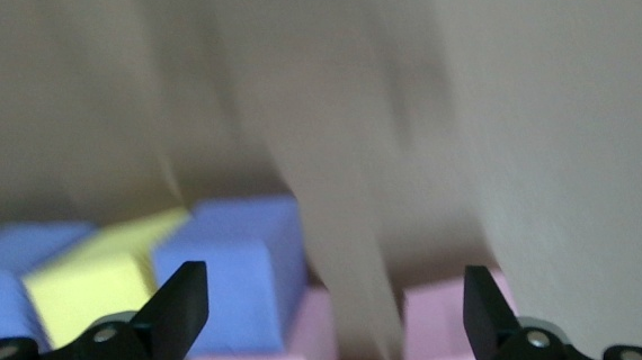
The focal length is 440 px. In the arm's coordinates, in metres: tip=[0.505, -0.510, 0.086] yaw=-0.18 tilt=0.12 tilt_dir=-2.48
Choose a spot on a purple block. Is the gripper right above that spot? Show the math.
Purple block: at (231, 281)
Spot straight below the gripper: (359, 201)
Offset right in the image: about -0.057 m
Offset up in the image: about -0.021 m
Image right, in the arm's axes = (cos(yaw), sin(yaw)) = (cos(-0.18), sin(-0.18)) = (0.984, -0.179)
Image up, in the arm's axes = (-sin(yaw), cos(yaw)) = (0.179, 0.984)
Move = offset right * image right + offset up * image up = -0.057 * (0.984, -0.179) + (-0.021) * (0.179, 0.984) = (-0.060, -0.010) m
Target = tip + move = (0.505, -0.510) + (-0.060, -0.010) = (0.445, -0.520) m
Length of the move = sqrt((-0.060)^2 + (-0.010)^2) = 0.061 m
Lined up (within 0.02 m)? 0.061 >= 0.02, so no
